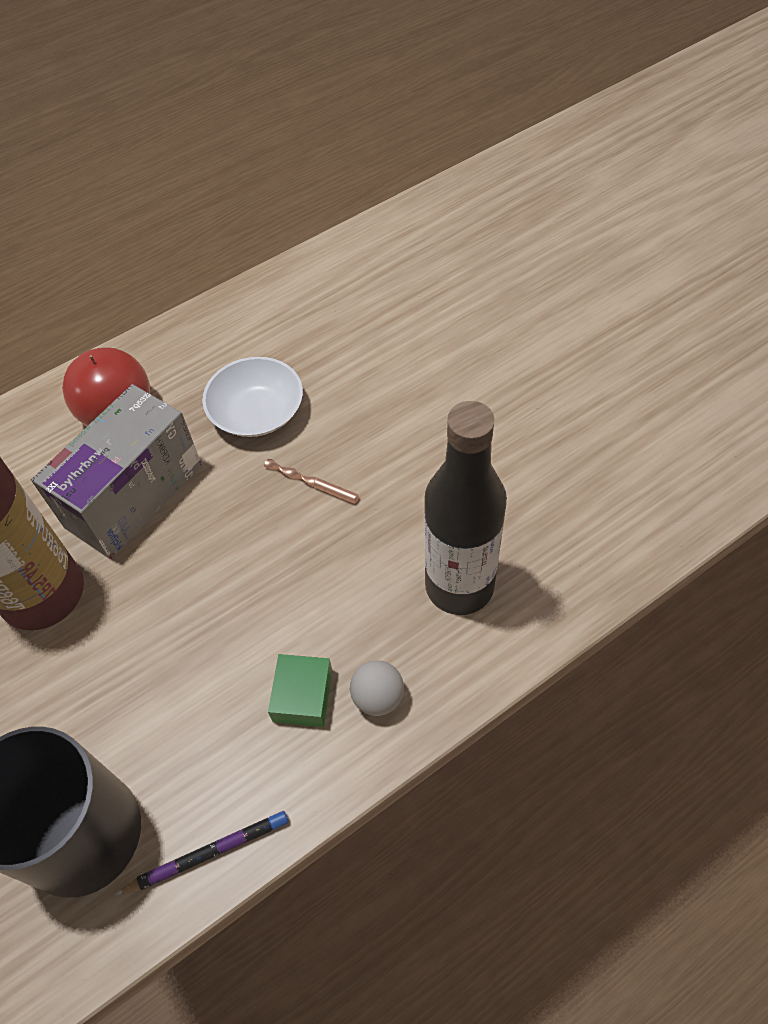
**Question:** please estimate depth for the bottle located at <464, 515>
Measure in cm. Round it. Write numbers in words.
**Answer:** sixty-one centimetres

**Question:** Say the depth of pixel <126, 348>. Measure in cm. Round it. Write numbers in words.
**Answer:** ninety-two centimetres

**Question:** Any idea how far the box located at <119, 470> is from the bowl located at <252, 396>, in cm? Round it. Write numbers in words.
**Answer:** eighteen centimetres

